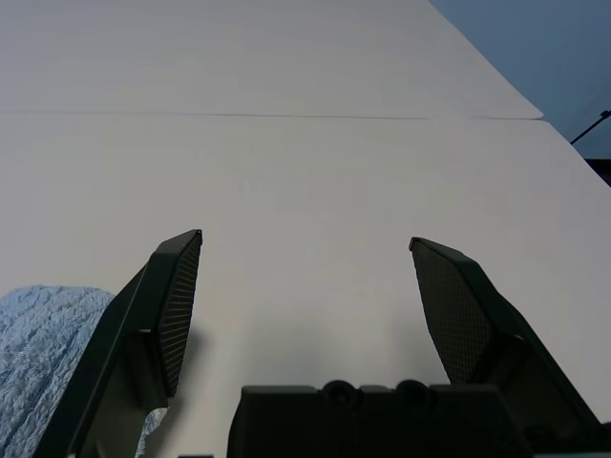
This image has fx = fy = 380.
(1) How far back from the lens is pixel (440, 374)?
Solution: Somewhere near 18 cm.
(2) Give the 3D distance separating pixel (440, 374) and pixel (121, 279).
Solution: 17 cm
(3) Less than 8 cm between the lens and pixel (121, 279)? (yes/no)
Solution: no
